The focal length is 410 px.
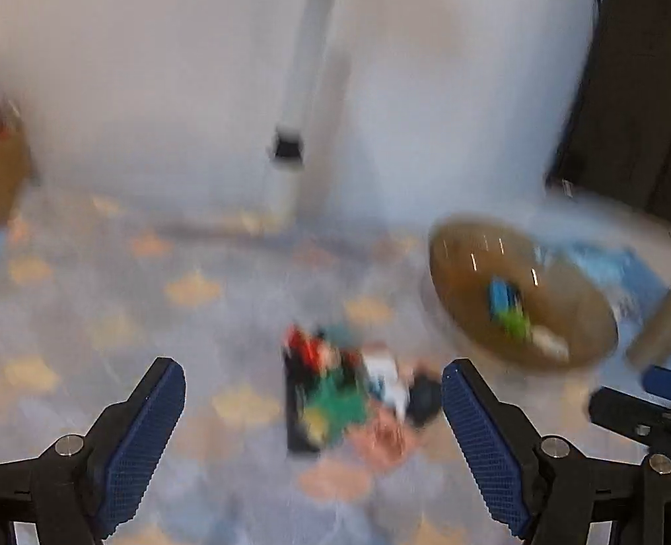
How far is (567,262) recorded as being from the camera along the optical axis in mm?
518

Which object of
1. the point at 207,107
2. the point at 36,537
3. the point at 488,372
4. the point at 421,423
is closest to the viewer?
the point at 36,537

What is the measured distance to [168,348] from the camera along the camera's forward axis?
330 mm

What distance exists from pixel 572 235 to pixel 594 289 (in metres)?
0.236

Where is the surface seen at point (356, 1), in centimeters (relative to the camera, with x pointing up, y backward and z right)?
(32.0, -40.4, 3.0)

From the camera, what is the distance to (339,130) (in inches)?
19.77

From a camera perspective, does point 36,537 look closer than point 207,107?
Yes

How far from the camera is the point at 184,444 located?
0.866ft

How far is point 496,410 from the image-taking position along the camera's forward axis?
0.087 meters

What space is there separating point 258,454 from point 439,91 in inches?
18.60

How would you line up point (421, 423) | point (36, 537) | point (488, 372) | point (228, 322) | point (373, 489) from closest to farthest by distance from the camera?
point (36, 537)
point (373, 489)
point (421, 423)
point (228, 322)
point (488, 372)

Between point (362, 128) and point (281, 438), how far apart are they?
0.387 metres

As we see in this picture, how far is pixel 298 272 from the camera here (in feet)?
1.440

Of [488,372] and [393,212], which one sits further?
[393,212]

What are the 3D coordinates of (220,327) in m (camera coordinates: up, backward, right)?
(-0.052, -0.364, -0.106)

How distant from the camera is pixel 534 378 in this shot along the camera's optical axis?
40.8 centimetres

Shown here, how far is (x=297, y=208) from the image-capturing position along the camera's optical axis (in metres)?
0.556

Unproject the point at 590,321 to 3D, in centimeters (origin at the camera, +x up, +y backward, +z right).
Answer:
(-6.8, -46.1, 33.9)

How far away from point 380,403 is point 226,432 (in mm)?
124

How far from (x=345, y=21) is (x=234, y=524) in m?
0.510

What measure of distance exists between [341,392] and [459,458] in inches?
4.81

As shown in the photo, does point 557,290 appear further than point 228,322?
Yes

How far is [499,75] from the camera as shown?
0.482 meters
